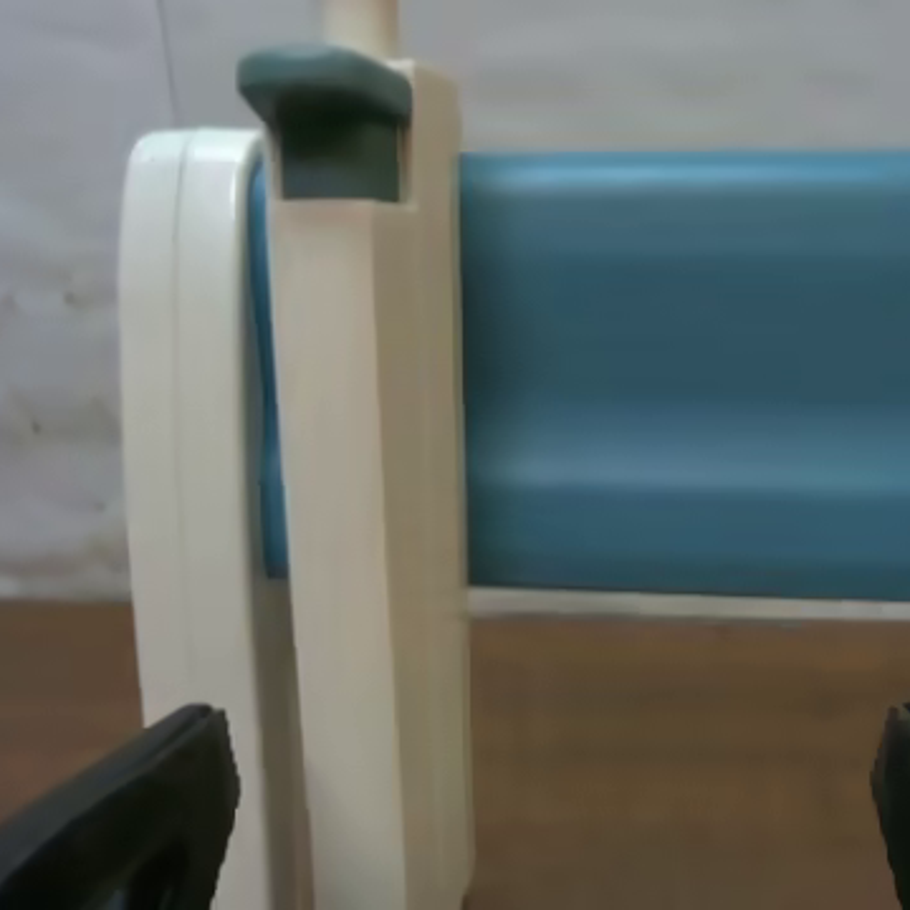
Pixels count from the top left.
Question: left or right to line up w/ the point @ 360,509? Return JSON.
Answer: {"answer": "left"}

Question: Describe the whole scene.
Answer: A white or cream plastic structure with upright parts stands in front of a wide, glossy blue panel, with a dark grey-green tab near the top of the front upright. Below and behind it is a brown, wood-like surface, with a pale, marked wall in the background. Black gripper fingers show at the lower left and right edges.

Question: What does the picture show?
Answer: A close-up of a cream and blue plastic object with a dark grey-green tab, seen between two black gripper fingers.

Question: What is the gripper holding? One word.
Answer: Nothing

